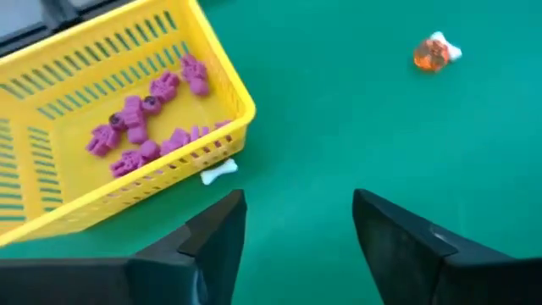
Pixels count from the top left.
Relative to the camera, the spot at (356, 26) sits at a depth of 9.5 inches.
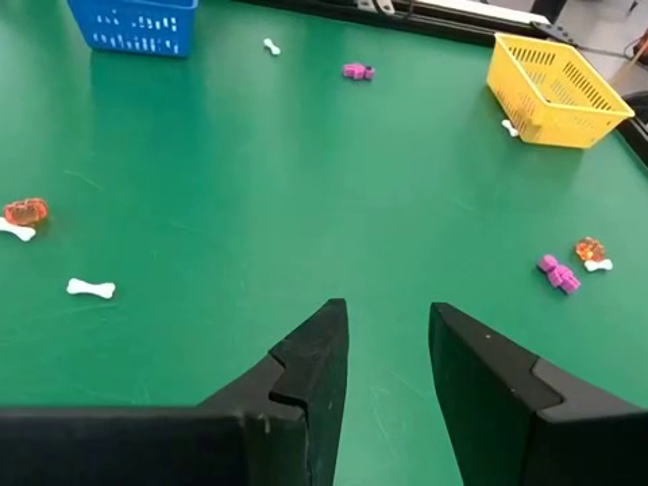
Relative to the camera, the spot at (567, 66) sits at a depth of 20.9 inches.
